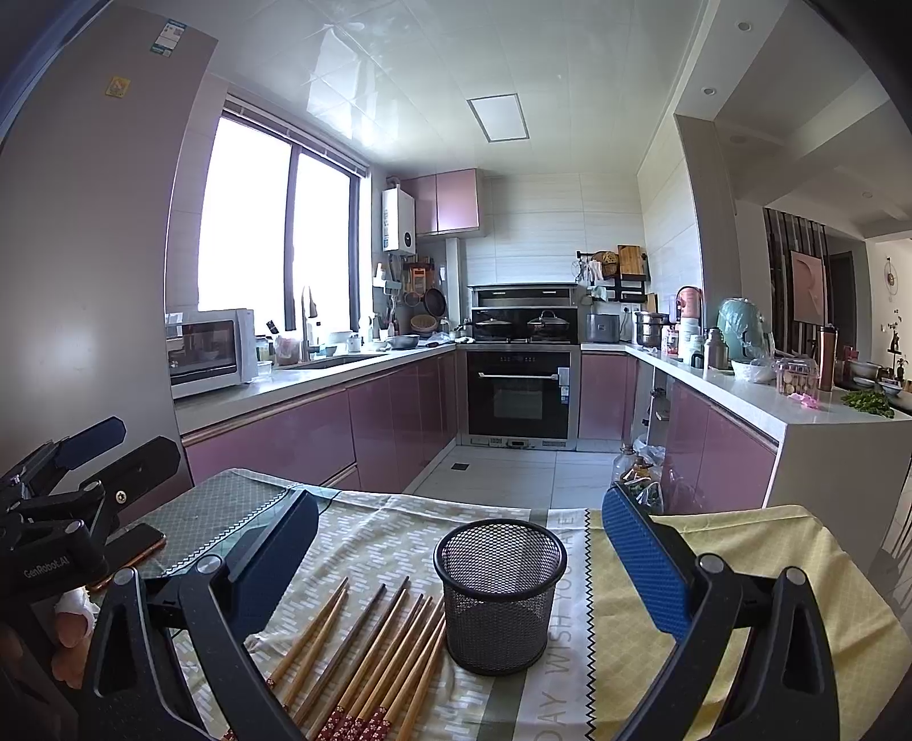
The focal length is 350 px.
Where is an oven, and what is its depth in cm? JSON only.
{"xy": [520, 389], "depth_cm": 251.3}
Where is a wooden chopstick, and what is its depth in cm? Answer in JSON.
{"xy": [337, 657], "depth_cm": 20.7}
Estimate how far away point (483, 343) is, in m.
2.50
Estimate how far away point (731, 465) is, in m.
0.66
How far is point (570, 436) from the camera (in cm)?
247.9
